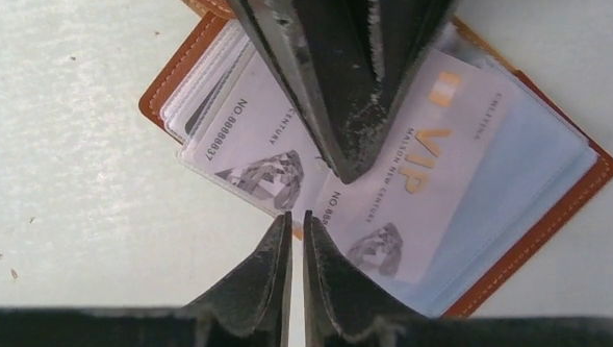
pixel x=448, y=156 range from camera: 16.7 centimeters
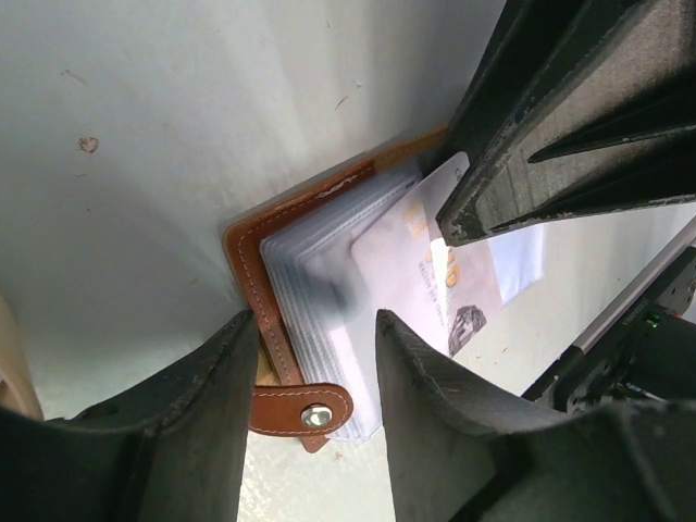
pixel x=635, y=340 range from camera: 36.0 centimeters
